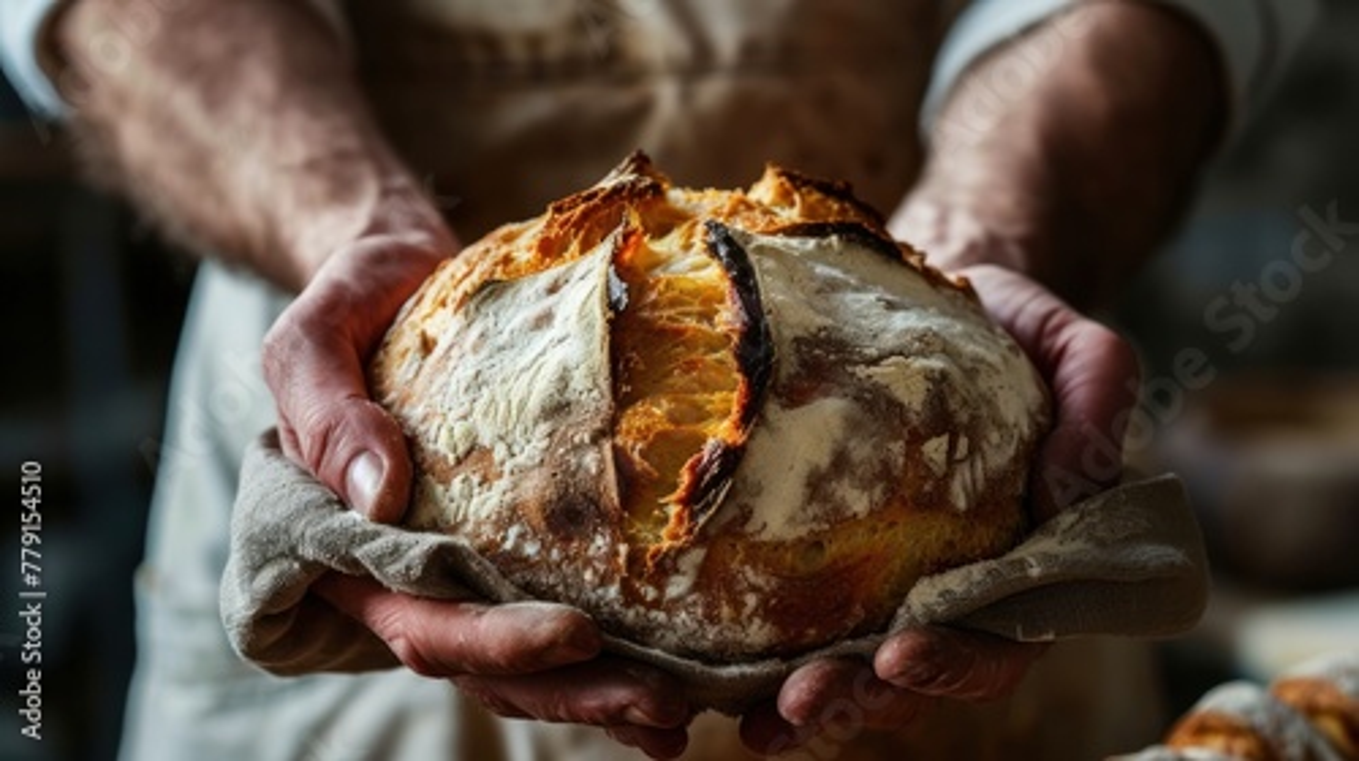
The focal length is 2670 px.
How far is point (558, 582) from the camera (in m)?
0.804
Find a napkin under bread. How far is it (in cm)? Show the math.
Position in the image: (996, 596)
Endpoints: (229, 580), (1199, 580)
Span in pixels = 1199 − 229 = 970 px
Actual span ≈ 29.9 cm
Distance = focal length × actual span / span in pixels = 2670 × 29.9 / 970 = 82.3 cm
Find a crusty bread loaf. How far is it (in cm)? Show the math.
Position in the image: (713, 411)
Endpoints: (371, 368), (1034, 449)
Span in pixels = √((1034 − 371)² + (449 − 368)²) = 668 px
Actual span ≈ 20.5 cm
Distance = focal length × actual span / span in pixels = 2670 × 20.5 / 668 = 81.9 cm
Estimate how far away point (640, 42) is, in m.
1.139
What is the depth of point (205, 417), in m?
1.191
